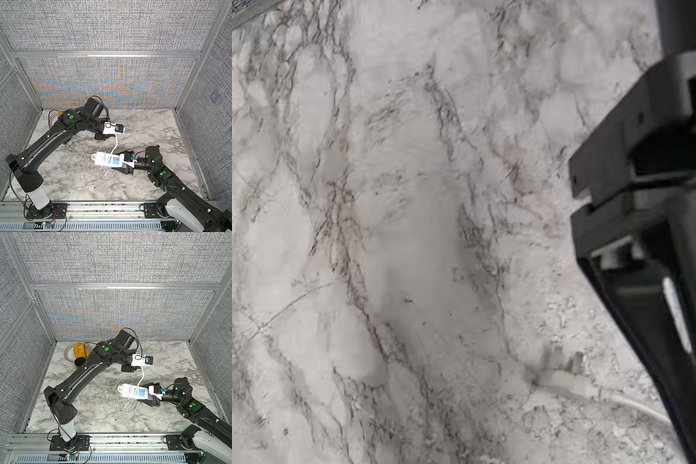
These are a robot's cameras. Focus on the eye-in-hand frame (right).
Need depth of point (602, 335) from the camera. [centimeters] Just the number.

37.7

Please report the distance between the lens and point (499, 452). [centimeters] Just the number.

35.9

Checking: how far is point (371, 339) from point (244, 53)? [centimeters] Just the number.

35.3

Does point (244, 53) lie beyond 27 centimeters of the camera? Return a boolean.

true

